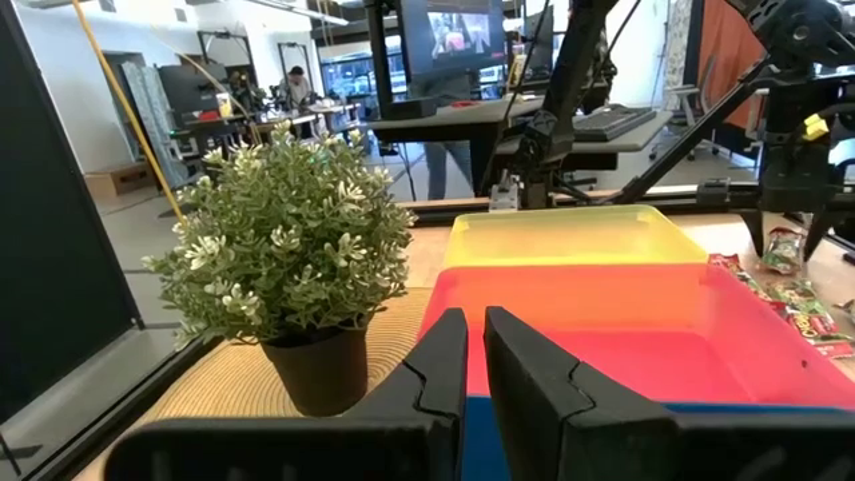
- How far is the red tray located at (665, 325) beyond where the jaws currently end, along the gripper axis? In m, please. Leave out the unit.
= 0.256
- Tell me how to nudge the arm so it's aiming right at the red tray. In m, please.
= 0.208 right, 0.151 down
